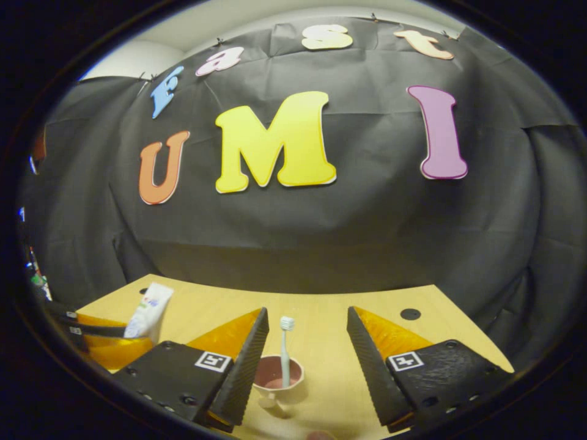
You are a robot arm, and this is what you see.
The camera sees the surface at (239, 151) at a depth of 52 cm.
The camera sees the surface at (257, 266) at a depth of 57 cm.
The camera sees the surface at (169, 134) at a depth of 60 cm.
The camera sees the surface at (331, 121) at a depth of 44 cm.
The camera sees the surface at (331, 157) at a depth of 45 cm.
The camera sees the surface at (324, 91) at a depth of 43 cm.
